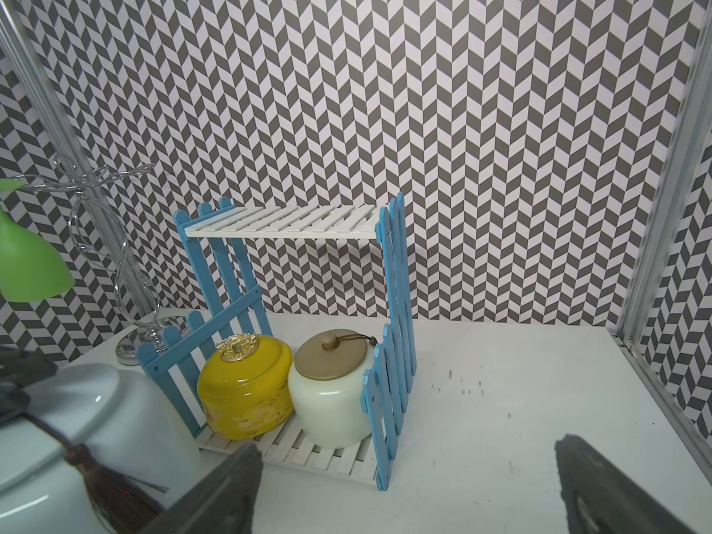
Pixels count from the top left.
Question for the scene: gripper goes 11 centimeters ahead in its facing direction — is the glossy yellow canister still beyond it? Answer yes or no. -> yes
Would a 16 centimeters advance of the TCP along its approach vector fall short of the tan lid at (329, 358)? Answer yes or no. -> yes
is the tan lid at (329, 358) left of the jaws
Answer yes or no. -> yes
